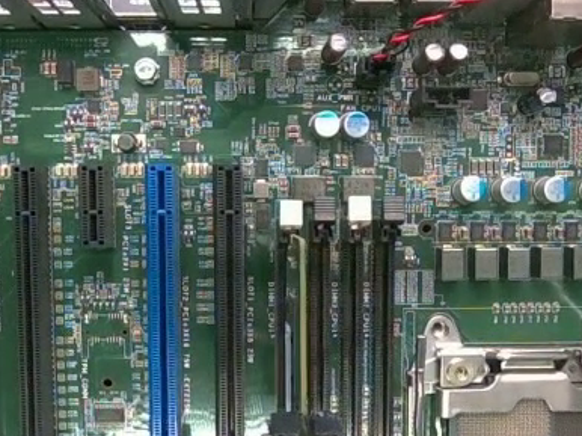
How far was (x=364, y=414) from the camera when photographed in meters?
0.190

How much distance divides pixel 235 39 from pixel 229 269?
7.2 cm

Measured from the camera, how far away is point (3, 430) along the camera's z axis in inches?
7.31

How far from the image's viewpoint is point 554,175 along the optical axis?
0.635 feet

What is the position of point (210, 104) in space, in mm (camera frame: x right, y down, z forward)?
(-26, -36, 187)

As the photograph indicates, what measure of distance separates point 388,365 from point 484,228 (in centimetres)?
5.4

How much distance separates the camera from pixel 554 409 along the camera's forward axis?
0.189 m

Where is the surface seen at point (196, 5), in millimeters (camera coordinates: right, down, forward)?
(-26, -59, 166)

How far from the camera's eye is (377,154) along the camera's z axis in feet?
0.624

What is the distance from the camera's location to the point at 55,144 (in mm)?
184

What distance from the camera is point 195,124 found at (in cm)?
18.7

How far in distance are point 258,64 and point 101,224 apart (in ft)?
0.228

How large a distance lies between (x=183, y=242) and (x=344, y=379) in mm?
67

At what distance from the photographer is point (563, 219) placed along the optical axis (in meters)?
0.194

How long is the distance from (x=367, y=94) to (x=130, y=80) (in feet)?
0.245

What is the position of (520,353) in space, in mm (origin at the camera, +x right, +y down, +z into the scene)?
(73, 43, 191)

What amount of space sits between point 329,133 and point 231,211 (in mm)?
38

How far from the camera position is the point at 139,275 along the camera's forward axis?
18.7 cm
